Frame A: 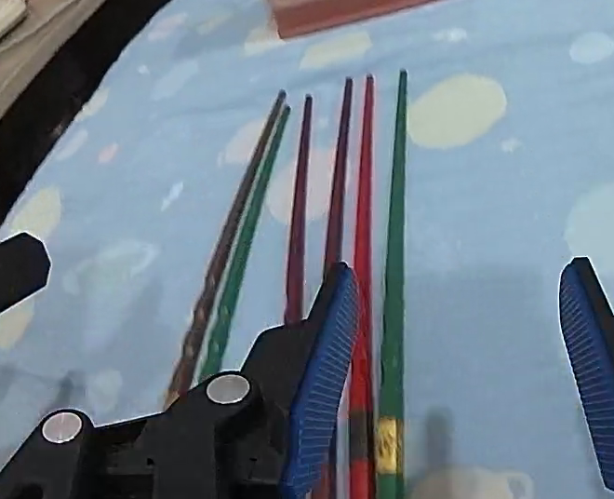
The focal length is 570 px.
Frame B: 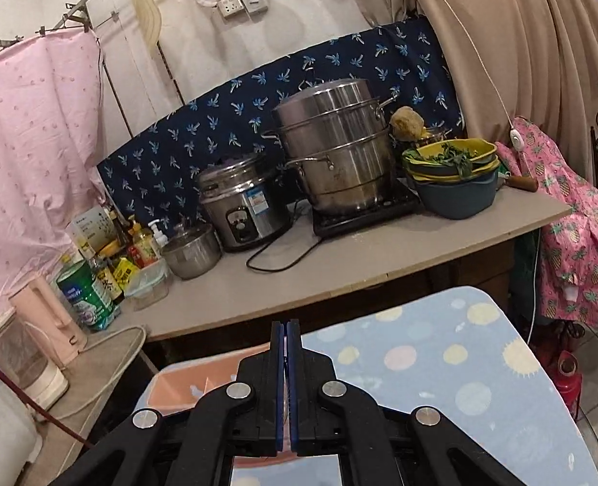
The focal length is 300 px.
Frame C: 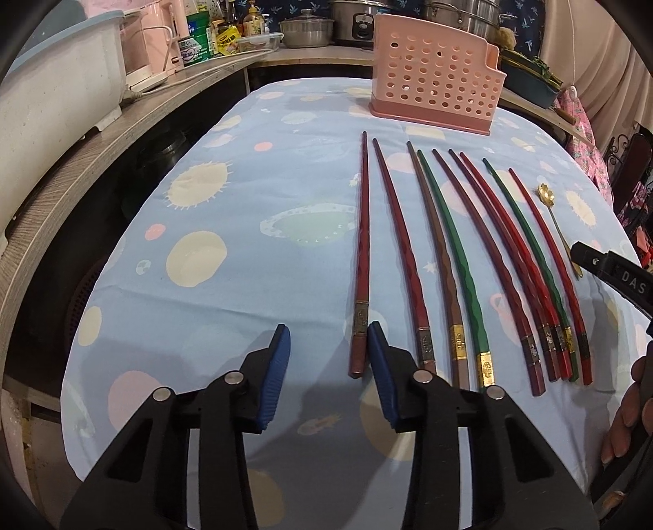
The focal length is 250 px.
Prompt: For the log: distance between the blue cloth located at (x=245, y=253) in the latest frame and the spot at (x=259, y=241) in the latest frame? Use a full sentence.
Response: The real-world distance between the blue cloth located at (x=245, y=253) in the latest frame and the spot at (x=259, y=241) in the latest frame is approximately 1.3cm.

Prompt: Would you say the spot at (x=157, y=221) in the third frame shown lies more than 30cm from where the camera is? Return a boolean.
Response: False

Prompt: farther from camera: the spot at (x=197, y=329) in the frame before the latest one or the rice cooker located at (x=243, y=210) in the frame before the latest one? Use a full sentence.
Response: Between the spot at (x=197, y=329) in the frame before the latest one and the rice cooker located at (x=243, y=210) in the frame before the latest one, the greater distance from the camera belongs to the rice cooker located at (x=243, y=210) in the frame before the latest one.

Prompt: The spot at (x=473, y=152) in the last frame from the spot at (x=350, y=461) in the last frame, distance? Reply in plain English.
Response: Straight-line distance, the spot at (x=473, y=152) in the last frame to the spot at (x=350, y=461) in the last frame: 31.0cm.

